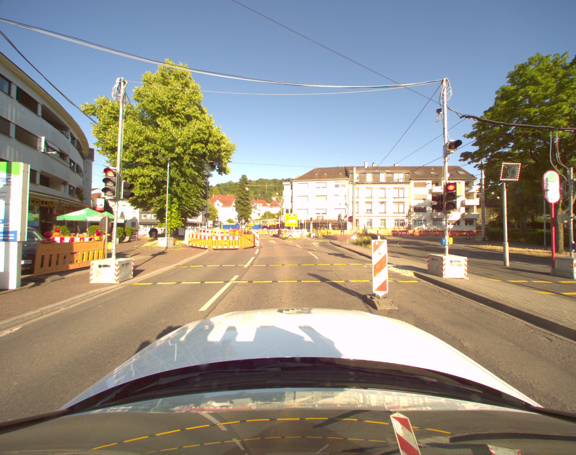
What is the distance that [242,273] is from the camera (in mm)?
7286

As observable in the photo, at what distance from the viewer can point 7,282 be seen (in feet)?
17.2

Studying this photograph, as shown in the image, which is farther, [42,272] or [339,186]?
[339,186]

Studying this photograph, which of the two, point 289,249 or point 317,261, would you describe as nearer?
point 317,261

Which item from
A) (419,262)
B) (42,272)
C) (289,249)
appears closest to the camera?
(42,272)

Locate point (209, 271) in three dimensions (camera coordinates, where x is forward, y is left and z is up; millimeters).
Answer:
(7724, 2974, -1594)

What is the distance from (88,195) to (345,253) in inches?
1510

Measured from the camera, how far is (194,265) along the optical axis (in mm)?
9150

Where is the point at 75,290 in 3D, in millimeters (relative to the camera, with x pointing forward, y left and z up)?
(5366, 5386, -1568)

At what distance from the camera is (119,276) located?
20.4 feet

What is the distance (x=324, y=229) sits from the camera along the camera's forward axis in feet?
159

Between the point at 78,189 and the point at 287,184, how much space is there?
3567 centimetres

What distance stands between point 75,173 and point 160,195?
628 inches

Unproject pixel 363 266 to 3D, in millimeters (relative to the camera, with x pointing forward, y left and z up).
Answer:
(8400, -2763, -1562)

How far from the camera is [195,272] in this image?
25.1 ft

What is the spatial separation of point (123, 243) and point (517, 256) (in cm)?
2886

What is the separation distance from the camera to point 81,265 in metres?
7.51

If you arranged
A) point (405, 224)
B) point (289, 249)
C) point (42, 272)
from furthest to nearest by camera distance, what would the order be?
point (405, 224) → point (289, 249) → point (42, 272)

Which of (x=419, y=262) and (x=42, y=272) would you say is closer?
(x=42, y=272)

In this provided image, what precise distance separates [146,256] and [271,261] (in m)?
6.98

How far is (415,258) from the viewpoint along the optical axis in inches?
443

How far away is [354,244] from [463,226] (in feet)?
137

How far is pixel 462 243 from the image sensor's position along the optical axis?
22534 mm
